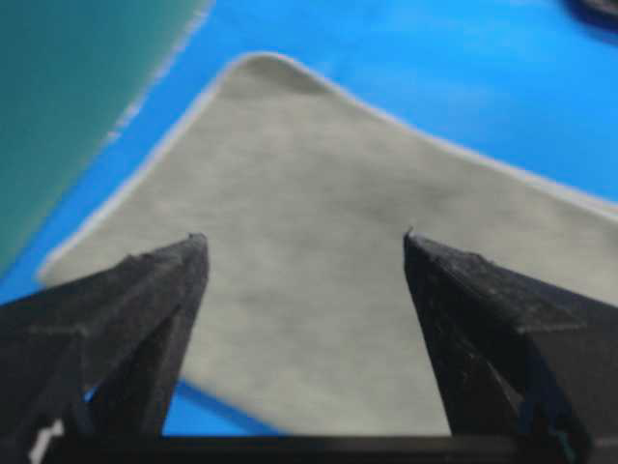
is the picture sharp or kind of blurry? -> pretty blurry overall
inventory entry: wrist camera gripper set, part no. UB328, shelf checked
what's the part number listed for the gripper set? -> the part number listed is UB328.
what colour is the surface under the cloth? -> bright blue
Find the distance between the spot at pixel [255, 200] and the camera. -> I'd say 42.5 cm.
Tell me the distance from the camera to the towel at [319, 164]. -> Maybe 44.6 cm.
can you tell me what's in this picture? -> a greyish cloth lies flat on a blue surface, with two dark gripper fingers in the foreground and something teal at the upper left.
